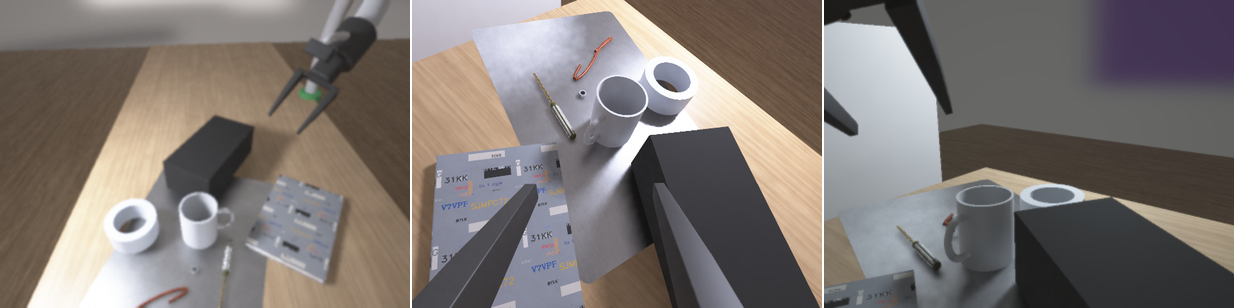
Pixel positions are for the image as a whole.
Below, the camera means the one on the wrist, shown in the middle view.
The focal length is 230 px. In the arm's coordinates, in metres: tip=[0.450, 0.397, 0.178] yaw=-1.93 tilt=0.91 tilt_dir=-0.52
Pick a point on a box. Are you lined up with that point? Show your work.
Box: at (722, 215)
Spot straight below the gripper: (573, 239)
Offset right in the image ~ 0.172 m
Offset up in the image ~ 0.019 m
Image right, in the arm's axes = (cos(yaw), sin(yaw)) = (cos(-1.93), sin(-1.93)) = (-0.352, -0.936)
Image up, in the arm's axes = (-sin(yaw), cos(yaw)) = (0.936, -0.352)
Move = offset right * image right + offset up * image up = 0.172 * (-0.352, -0.936) + 0.019 * (0.936, -0.352) = (-0.043, -0.168) m
Goal = tip + move = (0.450, 0.397) + (-0.043, -0.168) = (0.407, 0.229) m
Distance to move = sqrt((-0.043)**2 + (-0.168)**2) = 0.173 m
Lined up (within 0.02 m)? 0.173 >= 0.02, so no
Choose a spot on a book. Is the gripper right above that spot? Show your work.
Book: at (483, 194)
Spot straight below the gripper: (573, 239)
Offset right in the image ~ -0.124 m
Offset up in the image ~ 0.053 m
Image right, in the arm's axes = (cos(yaw), sin(yaw)) = (cos(-1.93), sin(-1.93)) = (-0.352, -0.936)
Image up, in the arm's axes = (-sin(yaw), cos(yaw)) = (0.936, -0.352)
Move = offset right * image right + offset up * image up = -0.124 * (-0.352, -0.936) + 0.053 * (0.936, -0.352) = (0.093, 0.097) m
Goal = tip + move = (0.450, 0.397) + (0.093, 0.097) = (0.543, 0.494) m
Distance to move = sqrt(0.093**2 + 0.097**2) = 0.134 m
Lined up (within 0.02 m)? 0.134 >= 0.02, so no
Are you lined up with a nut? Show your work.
Nut: at (582, 92)
Spot straight below the gripper: (573, 239)
Offset right in the image ~ -0.002 m
Offset up in the image ~ 0.261 m
Image right, in the arm's axes = (cos(yaw), sin(yaw)) = (cos(-1.93), sin(-1.93)) = (-0.352, -0.936)
Image up, in the arm's axes = (-sin(yaw), cos(yaw)) = (0.936, -0.352)
Move = offset right * image right + offset up * image up = -0.002 * (-0.352, -0.936) + 0.261 * (0.936, -0.352) = (0.245, -0.090) m
Goal = tip + move = (0.450, 0.397) + (0.245, -0.090) = (0.695, 0.307) m
Distance to move = sqrt(0.245**2 + (-0.090)**2) = 0.261 m
Lined up (within 0.02 m)? 0.261 >= 0.02, so no
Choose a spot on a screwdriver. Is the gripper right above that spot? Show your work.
Screwdriver: at (559, 114)
Spot straight below the gripper: (573, 239)
Offset right in the image ~ -0.039 m
Offset up in the image ~ 0.199 m
Image right, in the arm's axes = (cos(yaw), sin(yaw)) = (cos(-1.93), sin(-1.93)) = (-0.352, -0.936)
Image up, in the arm's axes = (-sin(yaw), cos(yaw)) = (0.936, -0.352)
Move = offset right * image right + offset up * image up = -0.039 * (-0.352, -0.936) + 0.199 * (0.936, -0.352) = (0.200, -0.034) m
Goal = tip + move = (0.450, 0.397) + (0.200, -0.034) = (0.650, 0.363) m
Distance to move = sqrt(0.200**2 + (-0.034)**2) = 0.203 m
Lined up (within 0.02 m)? 0.203 >= 0.02, so no
